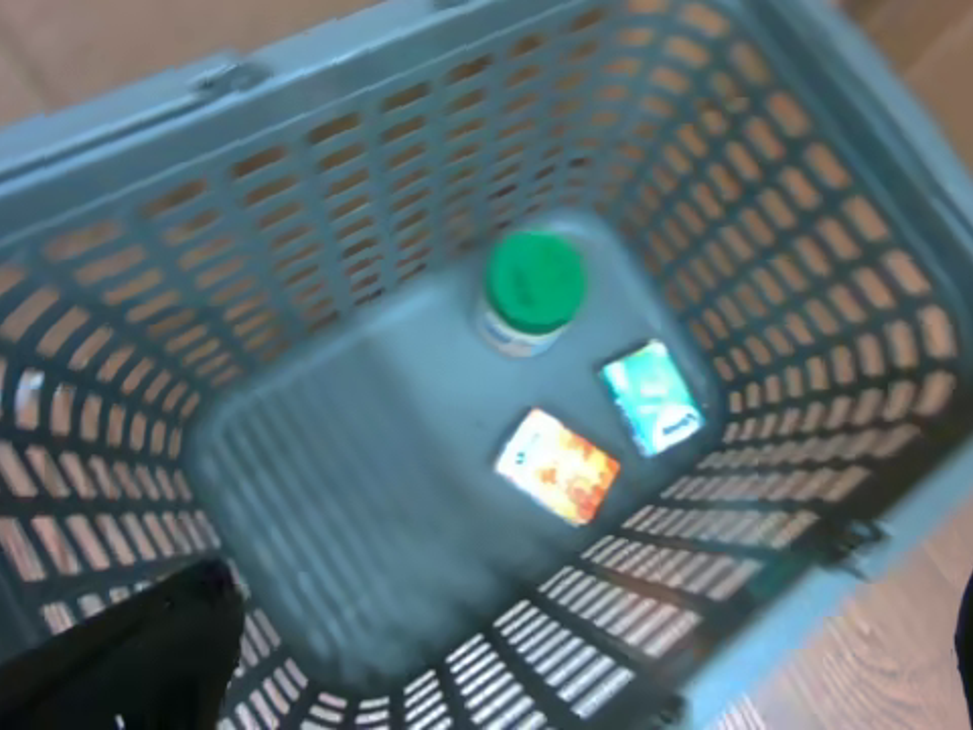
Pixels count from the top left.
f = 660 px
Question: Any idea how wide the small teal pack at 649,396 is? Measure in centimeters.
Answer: Around 5.4 centimeters.

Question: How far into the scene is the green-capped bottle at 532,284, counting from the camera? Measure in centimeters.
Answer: Around 42.8 centimeters.

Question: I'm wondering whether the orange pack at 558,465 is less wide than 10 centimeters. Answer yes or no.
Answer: Yes.

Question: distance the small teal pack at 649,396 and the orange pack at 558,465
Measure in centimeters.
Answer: Around 8.6 centimeters.

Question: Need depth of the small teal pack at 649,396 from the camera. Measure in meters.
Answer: Around 0.486 meters.

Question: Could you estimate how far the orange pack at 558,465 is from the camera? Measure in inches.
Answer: Around 18.1 inches.

